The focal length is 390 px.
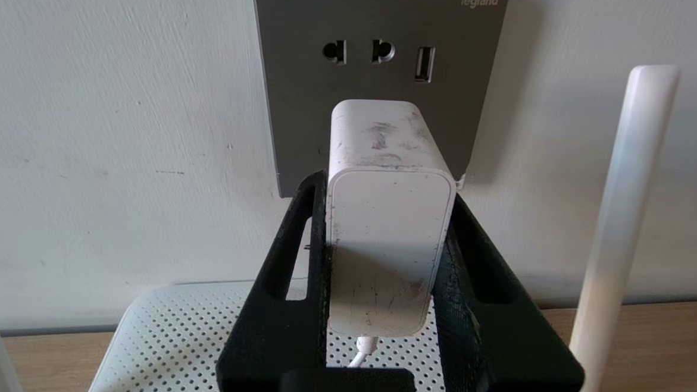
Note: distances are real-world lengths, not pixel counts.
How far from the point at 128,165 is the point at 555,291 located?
0.27 metres

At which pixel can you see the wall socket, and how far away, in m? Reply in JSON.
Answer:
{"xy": [378, 60], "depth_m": 0.155}

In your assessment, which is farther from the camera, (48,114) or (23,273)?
(23,273)

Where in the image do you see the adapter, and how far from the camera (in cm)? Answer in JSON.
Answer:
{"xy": [386, 220], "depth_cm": 9.2}

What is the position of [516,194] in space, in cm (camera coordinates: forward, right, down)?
(22.4, 9.7, -0.1)

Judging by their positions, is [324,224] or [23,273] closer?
[324,224]

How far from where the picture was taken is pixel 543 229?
0.24 m

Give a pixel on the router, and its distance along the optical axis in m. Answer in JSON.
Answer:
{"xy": [156, 339], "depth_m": 0.207}

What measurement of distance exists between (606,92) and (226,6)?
0.605ft

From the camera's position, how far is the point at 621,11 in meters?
0.17

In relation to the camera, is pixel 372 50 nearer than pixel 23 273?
Yes

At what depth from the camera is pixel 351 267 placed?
0.10m

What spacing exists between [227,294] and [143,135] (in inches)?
4.07

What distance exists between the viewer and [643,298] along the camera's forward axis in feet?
0.85

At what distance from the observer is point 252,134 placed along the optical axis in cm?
18.1

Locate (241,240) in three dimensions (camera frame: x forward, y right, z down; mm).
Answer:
(217, -61, 25)

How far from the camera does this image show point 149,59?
0.518ft

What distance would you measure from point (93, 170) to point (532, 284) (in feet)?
0.89

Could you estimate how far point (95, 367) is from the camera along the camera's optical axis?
0.704 ft

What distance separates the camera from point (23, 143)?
0.17m
